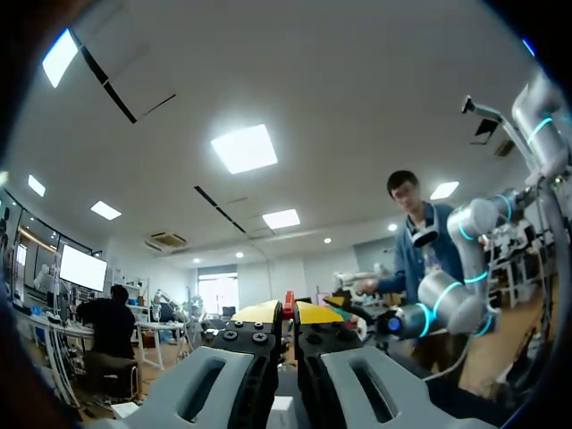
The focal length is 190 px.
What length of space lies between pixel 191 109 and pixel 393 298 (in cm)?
461.8

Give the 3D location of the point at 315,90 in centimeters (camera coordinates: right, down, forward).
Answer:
(22.7, -115.0, 137.4)

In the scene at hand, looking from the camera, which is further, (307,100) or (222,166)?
(222,166)

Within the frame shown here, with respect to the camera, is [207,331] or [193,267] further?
[193,267]

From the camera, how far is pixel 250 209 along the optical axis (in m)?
3.083

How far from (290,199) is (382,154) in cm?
155.9

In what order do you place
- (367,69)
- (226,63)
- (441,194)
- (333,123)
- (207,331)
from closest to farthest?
(226,63)
(367,69)
(333,123)
(207,331)
(441,194)

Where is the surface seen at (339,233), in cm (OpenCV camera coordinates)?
(116.6, 30.4, 441.3)

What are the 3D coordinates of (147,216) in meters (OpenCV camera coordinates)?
(-2.533, -0.076, 2.680)

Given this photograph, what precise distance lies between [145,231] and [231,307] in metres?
3.300

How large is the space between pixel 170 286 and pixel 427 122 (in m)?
6.843

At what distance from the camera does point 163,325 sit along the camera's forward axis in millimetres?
2228

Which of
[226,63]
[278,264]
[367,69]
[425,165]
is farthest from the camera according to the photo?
[278,264]

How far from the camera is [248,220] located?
134.41 inches

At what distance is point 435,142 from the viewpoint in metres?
1.964

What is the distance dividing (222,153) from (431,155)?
2.977 metres

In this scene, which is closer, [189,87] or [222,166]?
[189,87]

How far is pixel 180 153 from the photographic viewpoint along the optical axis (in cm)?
173.6

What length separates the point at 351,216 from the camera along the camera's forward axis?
3.890 metres

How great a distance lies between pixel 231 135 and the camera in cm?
164.7

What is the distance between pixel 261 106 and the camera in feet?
4.819

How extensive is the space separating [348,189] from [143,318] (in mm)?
5232

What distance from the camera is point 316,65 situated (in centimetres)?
113.4
